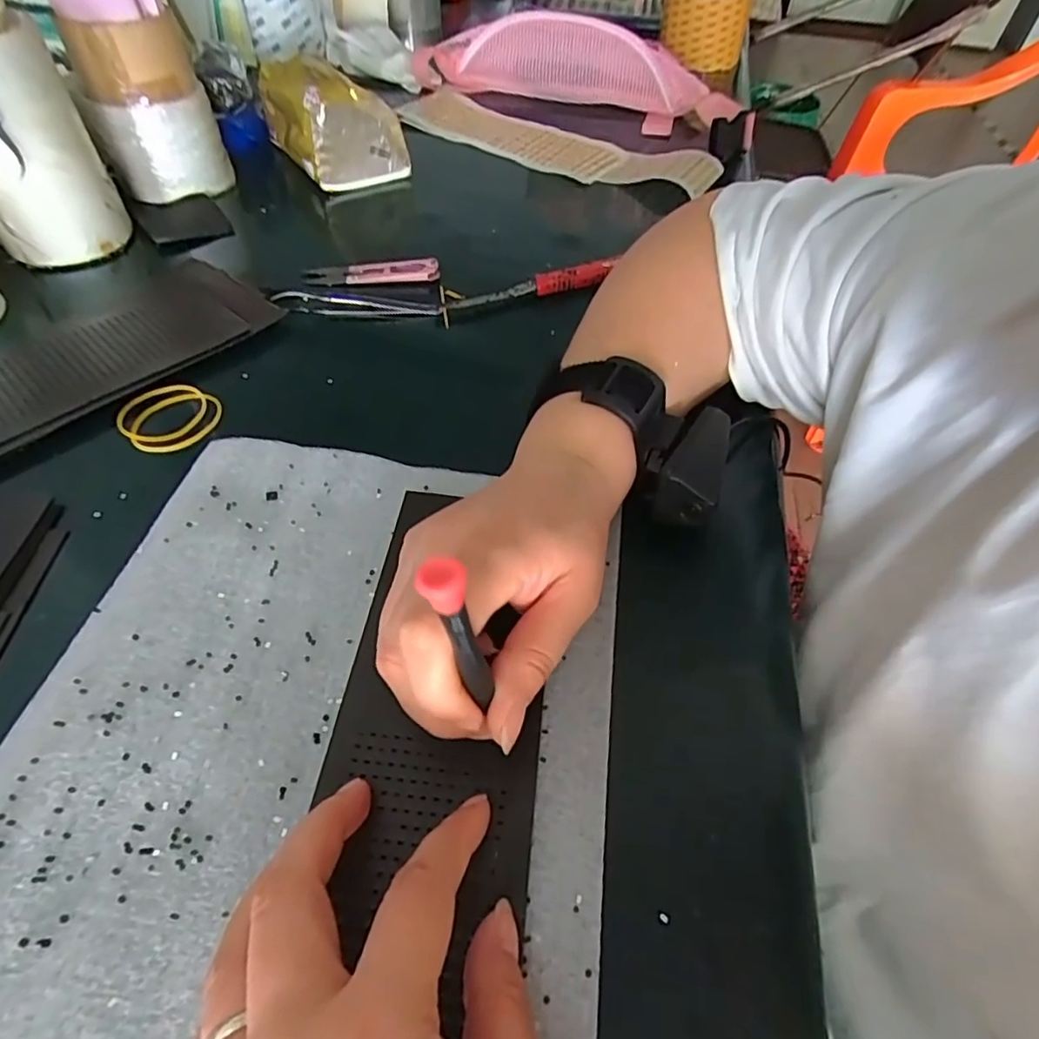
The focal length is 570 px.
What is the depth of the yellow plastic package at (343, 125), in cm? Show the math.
Opposite edges: (266, 124), (400, 124)
Real size ~ 12.8 cm
Size in the image = 400 - 266 = 134 px
Depth = focal length * real size / size in the image = 570 * 12.8 / 134 = 54.4 cm
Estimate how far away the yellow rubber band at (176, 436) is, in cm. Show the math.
Opposite edges: (121, 435), (221, 402)
Real size ~ 6.3 cm
Size in the image = sqrt((221 - 121)**2 + (435 - 402)**2) = 105 px
Depth = focal length * real size / size in the image = 570 * 6.3 / 105 = 34.2 cm
